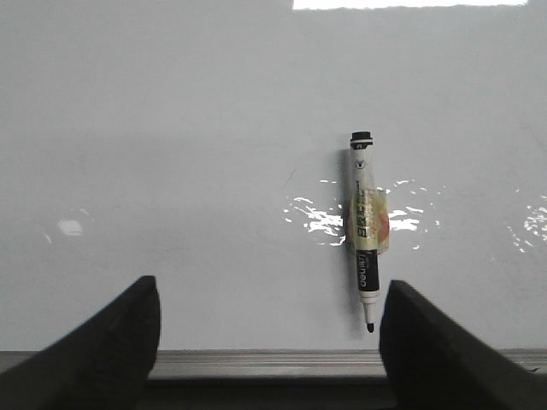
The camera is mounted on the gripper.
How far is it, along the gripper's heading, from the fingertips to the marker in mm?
Approx. 159 millimetres.
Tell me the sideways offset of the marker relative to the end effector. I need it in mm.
64 millimetres right.
